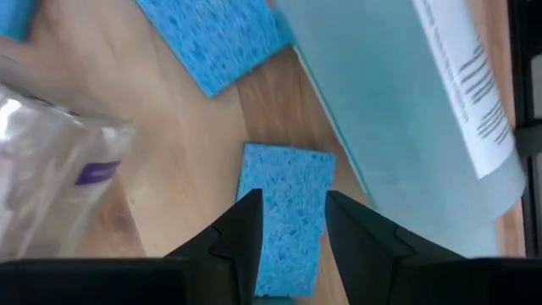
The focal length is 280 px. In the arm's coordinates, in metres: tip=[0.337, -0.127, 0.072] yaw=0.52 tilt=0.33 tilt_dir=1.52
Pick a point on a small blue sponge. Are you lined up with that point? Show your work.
Small blue sponge: pixel (286, 199)
Going straight down, the gripper lands at: (269, 177)
Gap right in the picture: about 0.011 m
Gap up in the picture: about -0.015 m
Picture right, in the arm's axes = (cos(yaw), sin(yaw)) = (cos(0.52), sin(0.52)) = (0.868, 0.497)
Picture up, in the arm's axes = (-sin(yaw), cos(yaw)) = (-0.497, 0.868)
Move = gap right * picture right + gap up * picture up = 0.011 * (0.868, 0.497) + (-0.015) * (-0.497, 0.868) = (0.017, -0.008) m
Goal = tip + move = (0.337, -0.127) + (0.017, -0.008) = (0.354, -0.135) m
Distance to move = sqrt(0.017^2 + (-0.008)^2) = 0.019 m
Lined up (within 0.02 m)? 0.019 < 0.02, so yes
